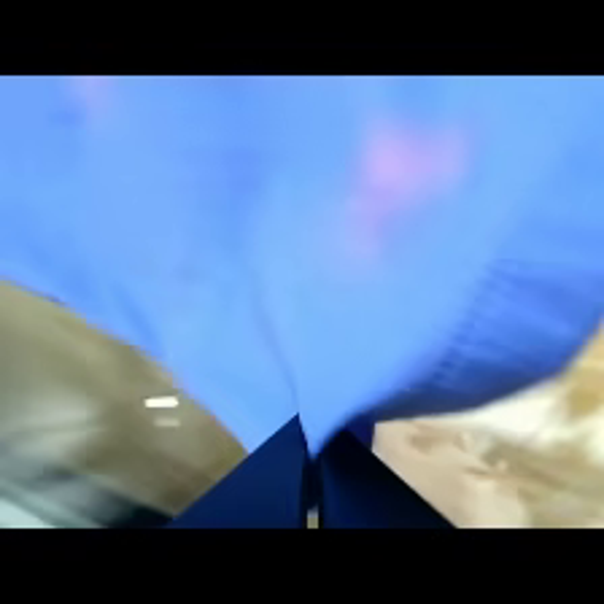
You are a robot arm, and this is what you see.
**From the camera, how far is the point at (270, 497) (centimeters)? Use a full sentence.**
The camera sees the point at (270, 497) at a depth of 11.4 centimeters.

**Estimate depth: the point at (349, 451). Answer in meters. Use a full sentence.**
From the lens, the point at (349, 451) is about 0.135 meters away.

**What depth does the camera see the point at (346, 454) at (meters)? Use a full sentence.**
The point at (346, 454) has a depth from the camera of 0.134 meters.

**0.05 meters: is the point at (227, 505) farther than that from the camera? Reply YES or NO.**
YES

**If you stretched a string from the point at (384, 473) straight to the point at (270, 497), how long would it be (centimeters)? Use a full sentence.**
The direct distance between the point at (384, 473) and the point at (270, 497) works out to 2.5 centimeters.

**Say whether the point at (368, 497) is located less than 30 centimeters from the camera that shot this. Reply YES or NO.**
YES

